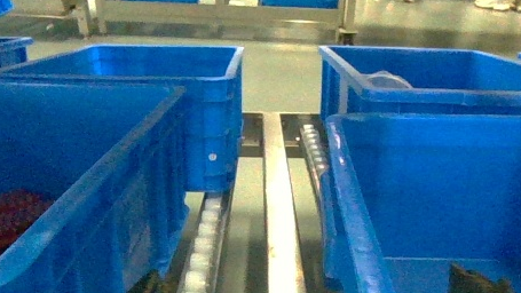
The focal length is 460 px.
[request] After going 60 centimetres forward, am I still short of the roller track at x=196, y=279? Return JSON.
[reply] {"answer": false}
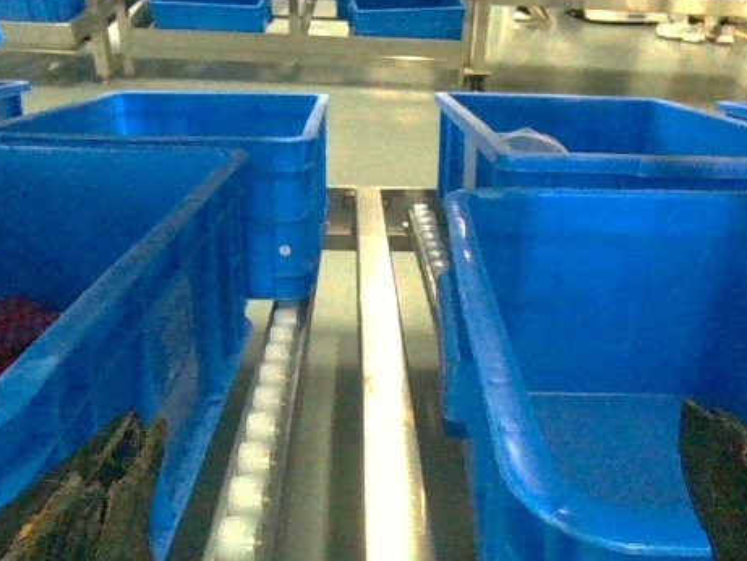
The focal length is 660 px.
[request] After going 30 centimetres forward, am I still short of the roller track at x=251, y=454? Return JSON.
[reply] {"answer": false}
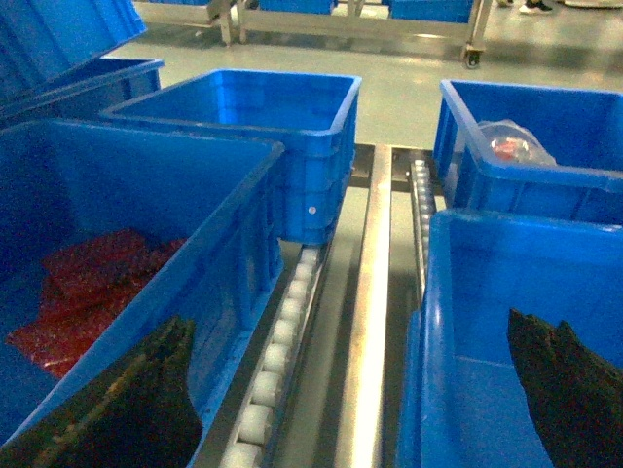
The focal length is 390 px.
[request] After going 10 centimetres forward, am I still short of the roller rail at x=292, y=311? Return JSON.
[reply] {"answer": true}
